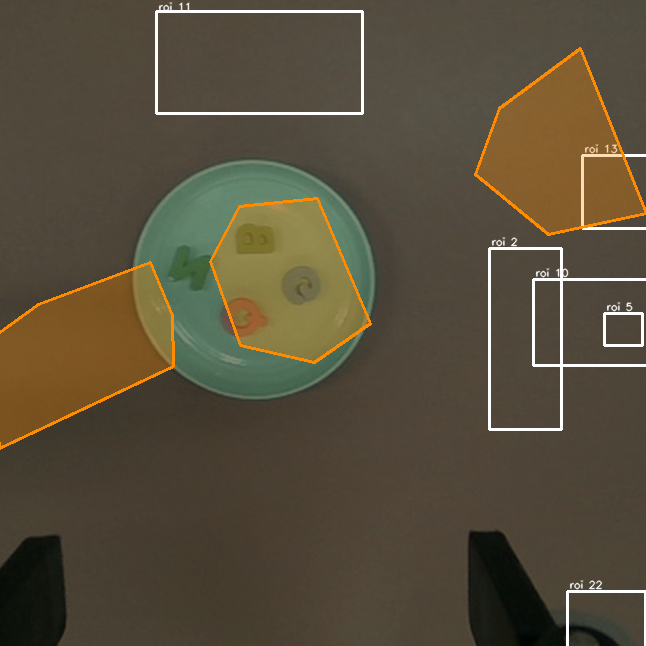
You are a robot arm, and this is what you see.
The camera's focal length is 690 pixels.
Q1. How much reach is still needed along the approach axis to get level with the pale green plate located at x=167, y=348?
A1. 413 millimeters.

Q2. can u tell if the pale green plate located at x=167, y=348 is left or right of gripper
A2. Left.

